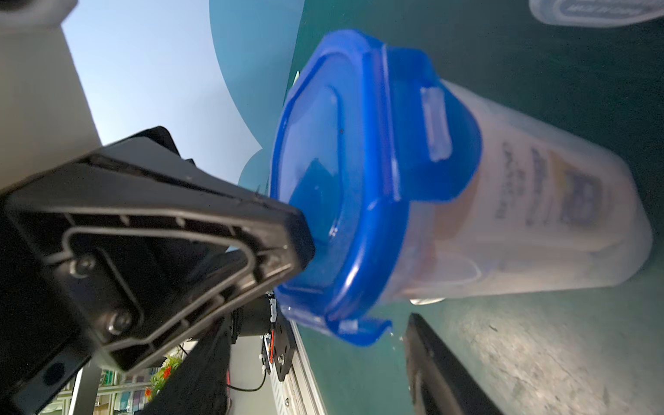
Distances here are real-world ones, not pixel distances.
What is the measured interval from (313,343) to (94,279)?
344 mm

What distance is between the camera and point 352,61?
0.072m

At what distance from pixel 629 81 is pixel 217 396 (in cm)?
21.0

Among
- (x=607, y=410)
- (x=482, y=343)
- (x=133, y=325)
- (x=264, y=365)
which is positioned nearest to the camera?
(x=133, y=325)

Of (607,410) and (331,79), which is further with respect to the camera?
(607,410)

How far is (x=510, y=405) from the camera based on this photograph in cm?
18.3

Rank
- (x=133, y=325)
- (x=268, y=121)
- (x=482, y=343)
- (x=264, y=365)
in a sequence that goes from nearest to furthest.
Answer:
(x=133, y=325) < (x=482, y=343) < (x=264, y=365) < (x=268, y=121)

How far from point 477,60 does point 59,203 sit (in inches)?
9.68

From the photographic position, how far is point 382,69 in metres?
0.067

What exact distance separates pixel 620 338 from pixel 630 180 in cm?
6.4

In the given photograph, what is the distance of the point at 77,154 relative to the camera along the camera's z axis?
4.08 inches

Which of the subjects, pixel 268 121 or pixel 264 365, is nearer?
pixel 264 365

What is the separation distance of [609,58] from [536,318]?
0.421ft

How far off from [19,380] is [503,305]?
217 mm

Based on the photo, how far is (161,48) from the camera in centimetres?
56.6

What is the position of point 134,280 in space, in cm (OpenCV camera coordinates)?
(-6.6, 2.2, 9.6)

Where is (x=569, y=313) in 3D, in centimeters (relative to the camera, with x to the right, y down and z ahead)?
(11.6, 4.7, 15.9)

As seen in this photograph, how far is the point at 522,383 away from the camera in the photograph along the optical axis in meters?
0.178

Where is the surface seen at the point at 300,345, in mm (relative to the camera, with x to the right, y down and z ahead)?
(-47, 179, 436)

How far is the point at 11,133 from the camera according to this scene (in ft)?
0.271

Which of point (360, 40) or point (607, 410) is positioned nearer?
point (360, 40)

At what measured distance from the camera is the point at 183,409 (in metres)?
0.072

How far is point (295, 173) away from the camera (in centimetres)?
10.6
